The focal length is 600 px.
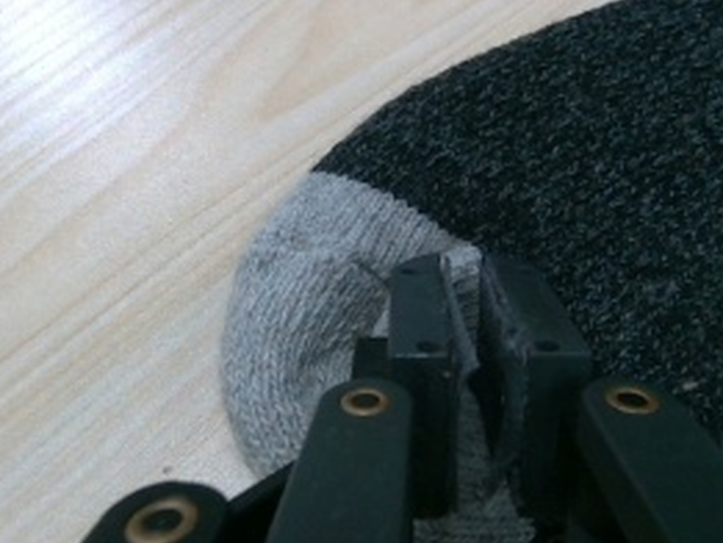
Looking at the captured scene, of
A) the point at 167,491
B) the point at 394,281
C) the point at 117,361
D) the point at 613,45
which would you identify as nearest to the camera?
the point at 167,491

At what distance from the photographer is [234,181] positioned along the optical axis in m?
0.156

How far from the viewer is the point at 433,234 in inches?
4.32

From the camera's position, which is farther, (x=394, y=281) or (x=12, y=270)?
(x=12, y=270)

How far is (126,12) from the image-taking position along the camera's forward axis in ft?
0.611

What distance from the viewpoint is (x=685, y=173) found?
107mm

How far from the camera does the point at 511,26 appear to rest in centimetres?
16.3

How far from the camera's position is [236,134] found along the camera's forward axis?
0.161 metres

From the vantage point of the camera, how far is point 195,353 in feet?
0.455

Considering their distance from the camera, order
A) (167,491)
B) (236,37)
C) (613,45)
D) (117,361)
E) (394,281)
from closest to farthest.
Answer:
(167,491), (394,281), (613,45), (117,361), (236,37)

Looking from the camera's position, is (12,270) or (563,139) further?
(12,270)

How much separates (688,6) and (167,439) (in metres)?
0.151

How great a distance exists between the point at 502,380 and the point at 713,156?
2.50 inches

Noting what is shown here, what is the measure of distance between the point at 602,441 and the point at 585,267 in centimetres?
4.5

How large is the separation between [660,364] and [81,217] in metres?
0.138

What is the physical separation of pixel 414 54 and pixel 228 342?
98 millimetres

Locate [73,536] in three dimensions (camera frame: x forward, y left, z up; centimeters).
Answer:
(12.7, 5.8, -5.3)

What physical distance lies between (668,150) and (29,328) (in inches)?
5.73

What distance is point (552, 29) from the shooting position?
0.126m

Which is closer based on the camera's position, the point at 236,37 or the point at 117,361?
the point at 117,361

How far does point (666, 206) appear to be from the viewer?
0.342ft

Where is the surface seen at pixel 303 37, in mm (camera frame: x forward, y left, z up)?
(172, 16, 67)

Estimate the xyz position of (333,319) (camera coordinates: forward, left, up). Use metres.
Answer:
(0.104, 0.005, -0.008)
